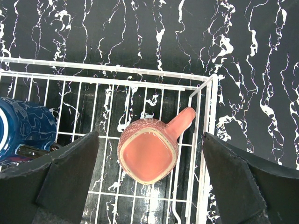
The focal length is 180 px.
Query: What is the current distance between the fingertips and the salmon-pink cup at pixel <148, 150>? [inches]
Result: 1.2 inches
